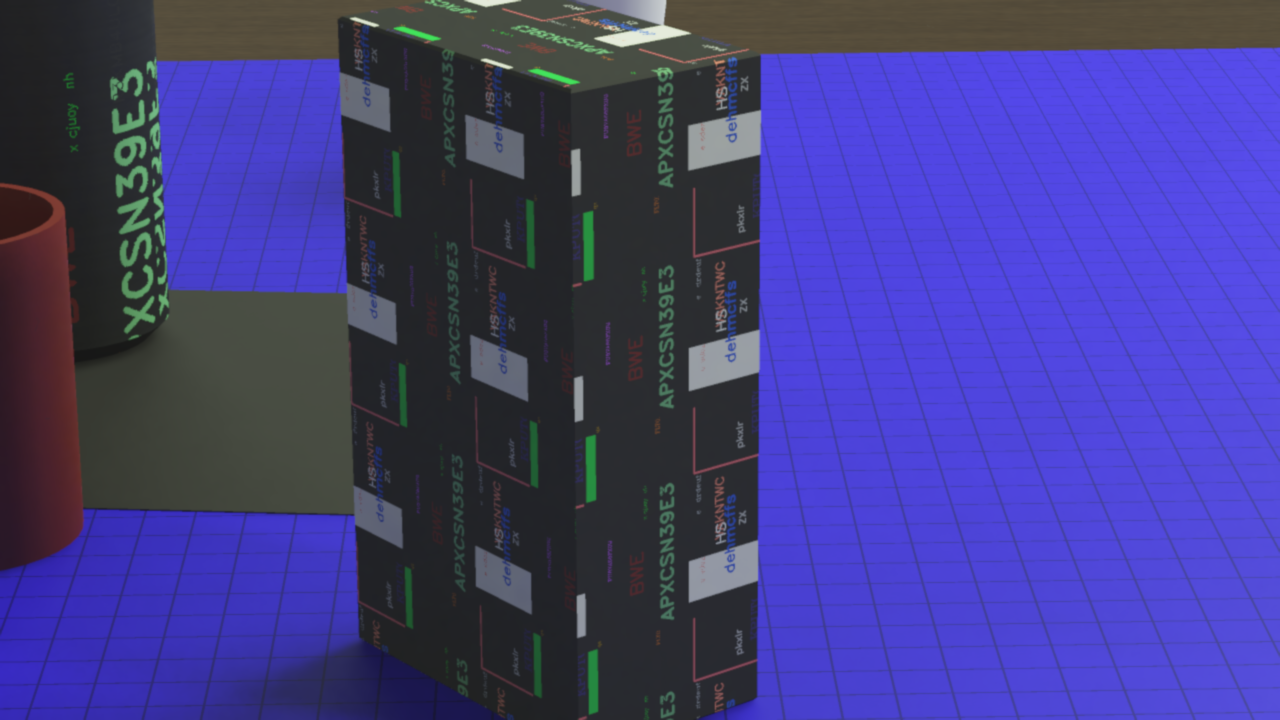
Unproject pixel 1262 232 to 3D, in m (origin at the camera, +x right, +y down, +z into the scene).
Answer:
(0.226, -0.046, 1.256)

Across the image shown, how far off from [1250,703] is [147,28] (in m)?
0.44

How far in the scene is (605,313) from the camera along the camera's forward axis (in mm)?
807

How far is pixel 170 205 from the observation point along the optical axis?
129.7cm

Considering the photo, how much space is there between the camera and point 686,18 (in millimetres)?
5074

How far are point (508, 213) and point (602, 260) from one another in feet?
0.09

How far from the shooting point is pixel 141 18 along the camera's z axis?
1.10 m

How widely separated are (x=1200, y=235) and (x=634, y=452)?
480 millimetres

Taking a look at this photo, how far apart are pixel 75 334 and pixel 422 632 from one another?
10.80 inches

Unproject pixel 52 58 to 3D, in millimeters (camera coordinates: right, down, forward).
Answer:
(-184, -95, 1083)

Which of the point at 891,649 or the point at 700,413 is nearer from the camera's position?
the point at 700,413

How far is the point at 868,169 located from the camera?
1338 millimetres

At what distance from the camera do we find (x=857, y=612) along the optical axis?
92.5 centimetres

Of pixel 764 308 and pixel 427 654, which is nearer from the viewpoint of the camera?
pixel 427 654

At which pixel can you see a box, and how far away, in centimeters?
(554,354), 81.1 centimeters

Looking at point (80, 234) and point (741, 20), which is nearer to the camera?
point (80, 234)

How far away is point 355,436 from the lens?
2.917 ft

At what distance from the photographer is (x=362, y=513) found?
89.4 centimetres
